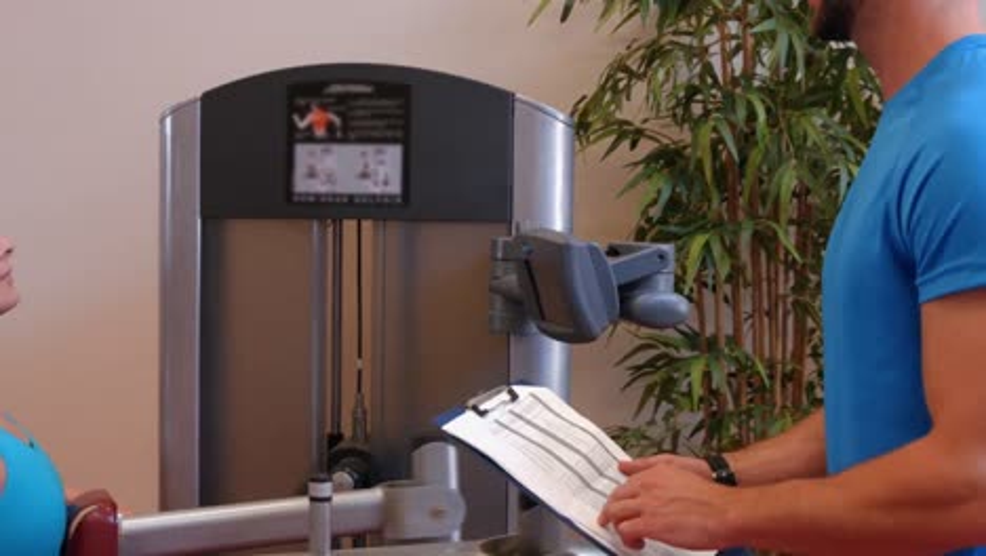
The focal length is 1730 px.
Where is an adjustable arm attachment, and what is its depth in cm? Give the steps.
Position in the image: (580, 285)
Edge pixels: (489, 285), (685, 300)
Apparent span = √((685 - 489)² + (300 - 285)²) = 197 px
Actual span ≈ 27.3 cm
Depth = focal length · actual span / apparent span = 1730 · 27.3 / 197 = 239.7 cm
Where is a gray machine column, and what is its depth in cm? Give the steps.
Position in the image: (283, 272)
Edge pixels: (169, 508), (481, 87)
Apparent span = √((481 - 169)² + (508 - 87)²) = 524 px
Actual span ≈ 94.5 cm
Depth = focal length · actual span / apparent span = 1730 · 94.5 / 524 = 312.0 cm
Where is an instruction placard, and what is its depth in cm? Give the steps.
Position in the image: (348, 142)
Edge pixels: (344, 203), (352, 83)
Apparent span = √((352 - 344)² + (203 - 83)²) = 120 px
Actual span ≈ 21.6 cm
Depth = focal length · actual span / apparent span = 1730 · 21.6 / 120 = 311.4 cm
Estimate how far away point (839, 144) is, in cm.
382.0
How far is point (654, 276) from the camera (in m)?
2.44
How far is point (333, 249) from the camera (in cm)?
315.1
